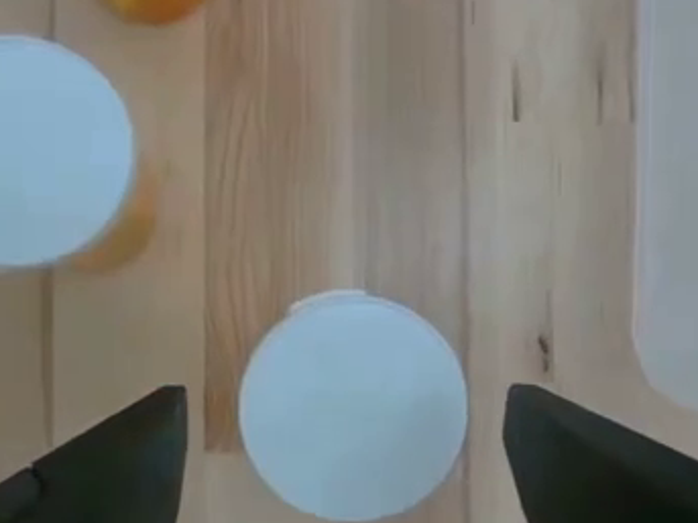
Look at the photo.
Relative to the camera, the surface at (x=259, y=173) sits at a depth of 7.7 in.
Of the surface at (x=521, y=344) and the surface at (x=310, y=369), nearest the camera position is the surface at (x=310, y=369).
The surface at (x=340, y=45) has a depth from the camera of 7.9 in.
